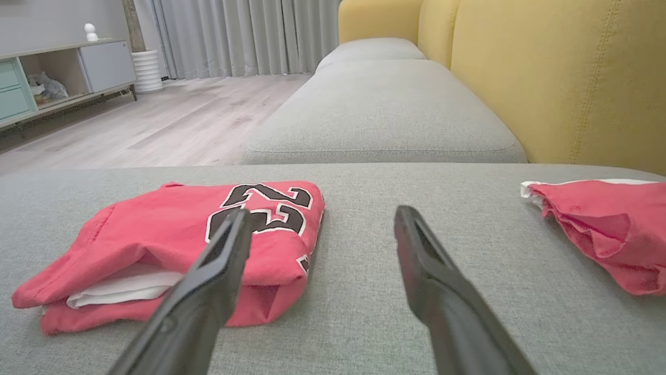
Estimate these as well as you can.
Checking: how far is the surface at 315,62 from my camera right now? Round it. Somewhere near 143 inches.
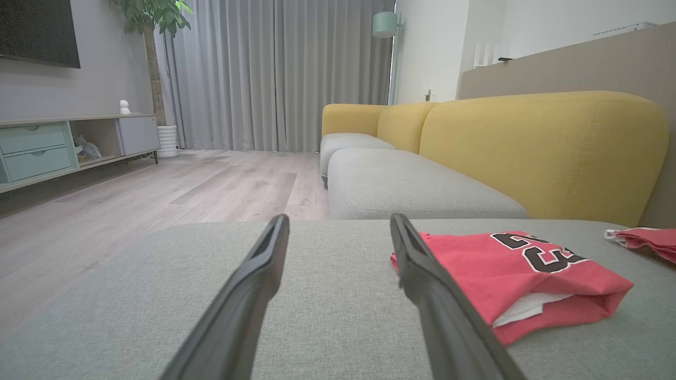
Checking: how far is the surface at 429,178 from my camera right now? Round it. Somewhere near 34 inches.
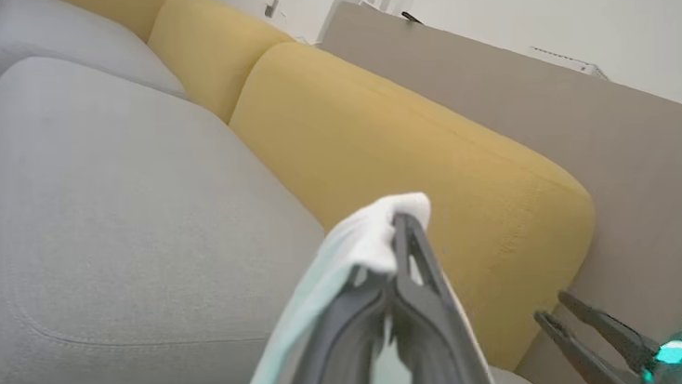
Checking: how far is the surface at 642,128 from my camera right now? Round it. Somewhere near 33 inches.
